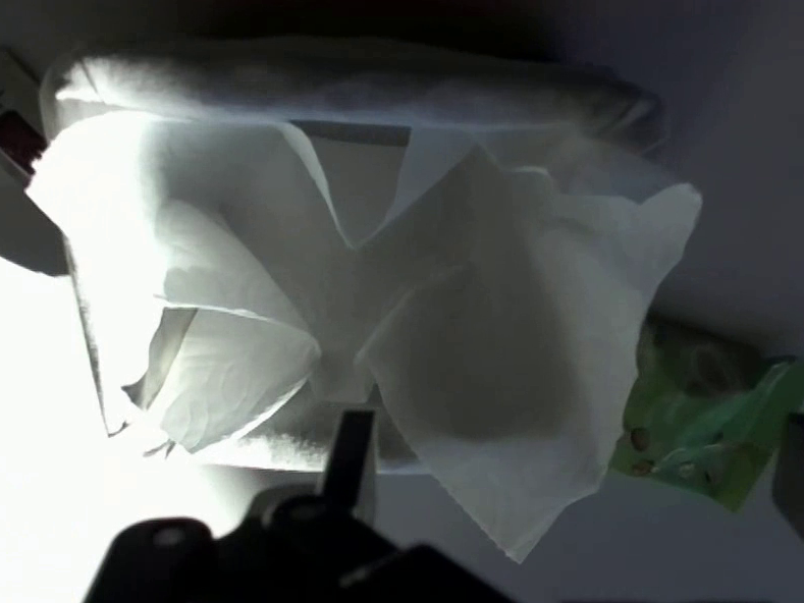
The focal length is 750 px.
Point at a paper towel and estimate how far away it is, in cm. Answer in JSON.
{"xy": [395, 258], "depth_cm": 32.2}
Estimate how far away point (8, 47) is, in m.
0.281
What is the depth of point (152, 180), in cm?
25.1
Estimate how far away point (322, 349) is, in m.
0.307
